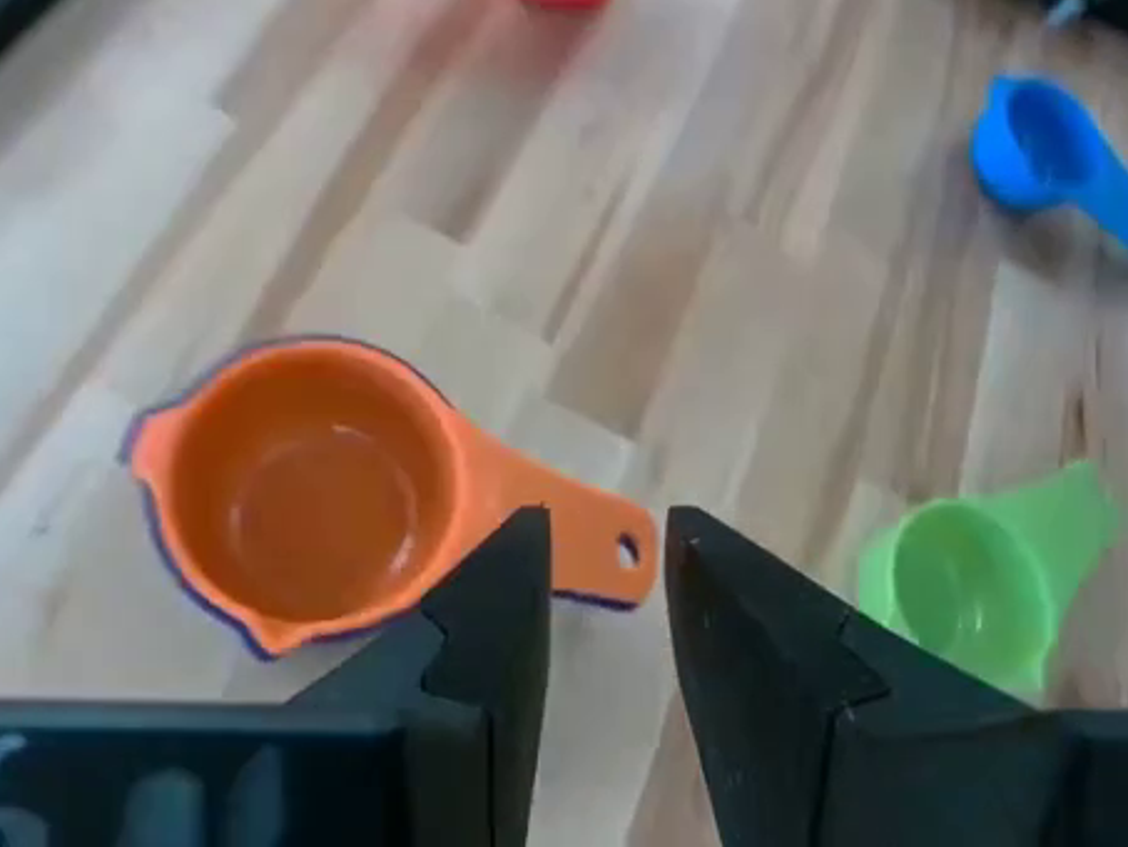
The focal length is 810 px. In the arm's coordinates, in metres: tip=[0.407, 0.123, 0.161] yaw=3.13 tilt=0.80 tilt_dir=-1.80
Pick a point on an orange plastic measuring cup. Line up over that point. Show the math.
Orange plastic measuring cup: at (327, 484)
Where the gripper would land: (469, 677)
Error right in the image ≈ -0.051 m
Error up in the image ≈ 0.057 m
Image right, in the arm's axes = (cos(yaw), sin(yaw)) = (cos(3.13), sin(3.13)) = (-1.000, 0.012)
Image up, in the arm's axes = (-sin(yaw), cos(yaw)) = (-0.012, -1.000)
Move = error right × image right + error up × image up = -0.051 × (-1.000, 0.012) + 0.057 × (-0.012, -1.000) = (0.050, -0.058) m
Goal = tip + move = (0.407, 0.123) + (0.050, -0.058) = (0.457, 0.065) m
Length of the move = √(0.050² + (-0.058)²) = 0.077 m
Lined up before the move (within 0.02 m)? 0.077 ≥ 0.02, so no
